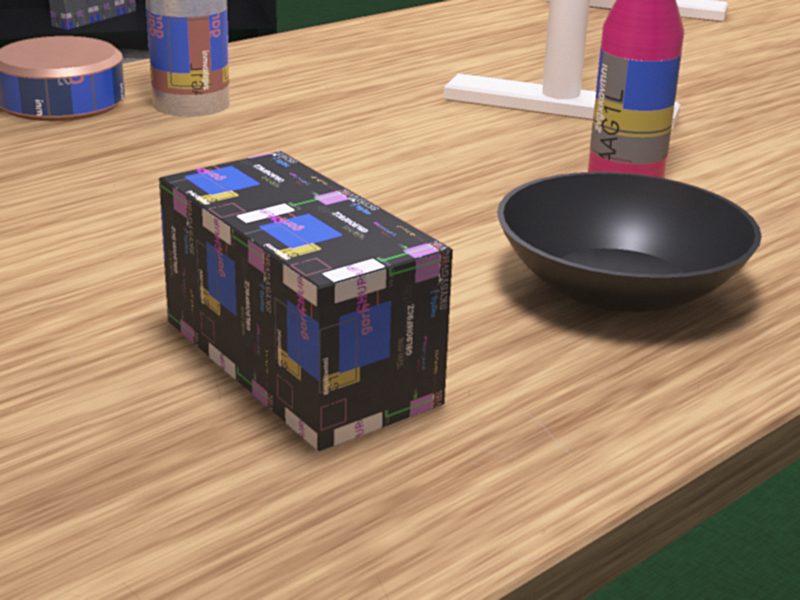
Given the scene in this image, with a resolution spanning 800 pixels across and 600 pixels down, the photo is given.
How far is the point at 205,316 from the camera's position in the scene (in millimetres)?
535

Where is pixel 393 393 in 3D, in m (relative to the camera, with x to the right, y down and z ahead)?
(-0.003, 0.037, 0.493)

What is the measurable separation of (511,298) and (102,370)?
19.8cm

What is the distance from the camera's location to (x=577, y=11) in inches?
32.15

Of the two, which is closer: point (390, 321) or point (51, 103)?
point (390, 321)

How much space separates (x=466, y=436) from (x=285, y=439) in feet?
0.236

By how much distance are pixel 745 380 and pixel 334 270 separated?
198mm

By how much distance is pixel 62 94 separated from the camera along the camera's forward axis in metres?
0.798

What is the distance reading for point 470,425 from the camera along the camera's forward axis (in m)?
0.502

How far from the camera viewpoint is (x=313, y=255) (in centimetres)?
47.1

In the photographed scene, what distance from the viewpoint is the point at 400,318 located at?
479mm

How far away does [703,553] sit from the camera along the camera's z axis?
5.962 ft

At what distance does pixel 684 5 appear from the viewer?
1092 mm

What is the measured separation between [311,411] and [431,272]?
7.1cm

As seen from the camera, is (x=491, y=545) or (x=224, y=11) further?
(x=224, y=11)

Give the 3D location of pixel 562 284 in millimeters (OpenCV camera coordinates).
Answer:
(75, -7, 574)

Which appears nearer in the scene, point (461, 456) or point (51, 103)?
point (461, 456)
